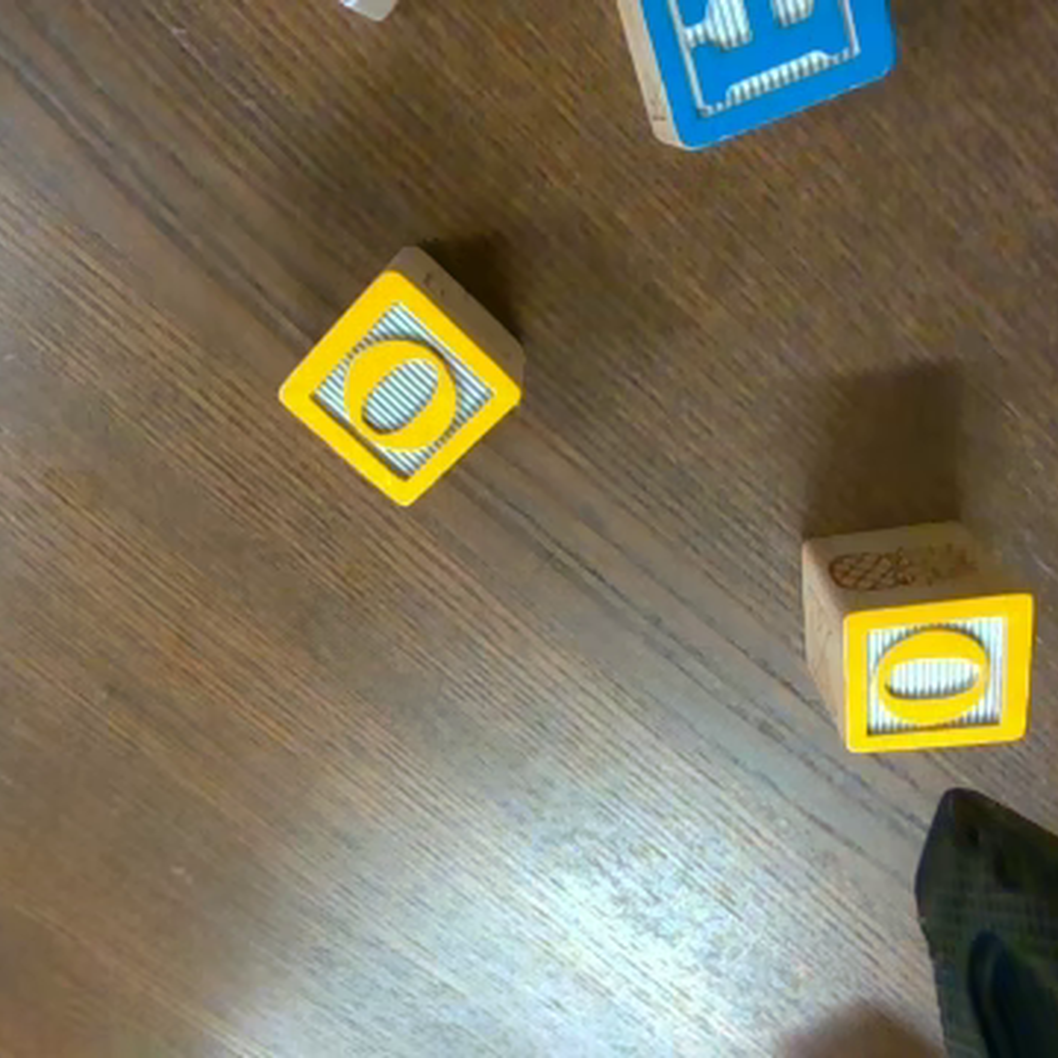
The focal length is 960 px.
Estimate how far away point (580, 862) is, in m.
0.233
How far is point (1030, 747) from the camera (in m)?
0.203
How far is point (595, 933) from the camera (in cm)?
24.1
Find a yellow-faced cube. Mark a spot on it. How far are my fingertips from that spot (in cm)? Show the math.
Where the fingertips would meet: pixel (381, 868), depth: about 9.5 cm
Yellow-faced cube: pixel (401, 386), depth: about 15.9 cm
Ahead = object depth - fingertip depth = 15.9 - 9.5 = 6.4 cm
Right of the fingertips: about 0.3 cm
Down from the fingertips: about -5.8 cm
Straight-line distance = sqrt(ahead^2 + right^2 + down^2) = sqrt(6.4^2 + 0.3^2 + (-5.8)^2) = 8.6 cm
